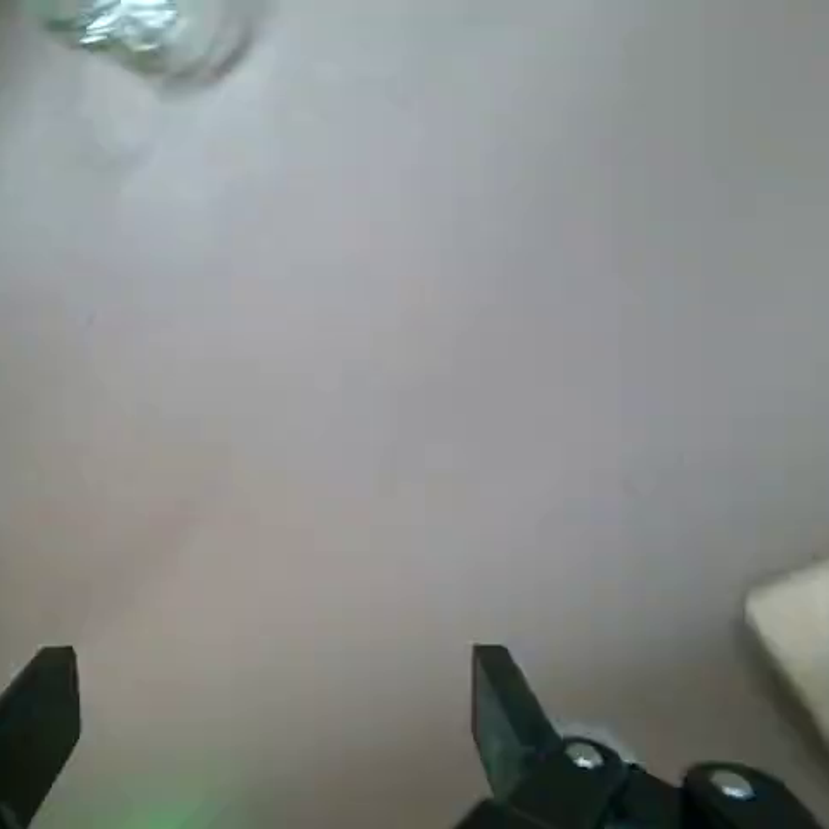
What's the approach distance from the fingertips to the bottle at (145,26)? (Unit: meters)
0.267 m.
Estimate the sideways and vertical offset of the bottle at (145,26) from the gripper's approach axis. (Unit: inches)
You'd move 3.7 in left and 10.1 in up.
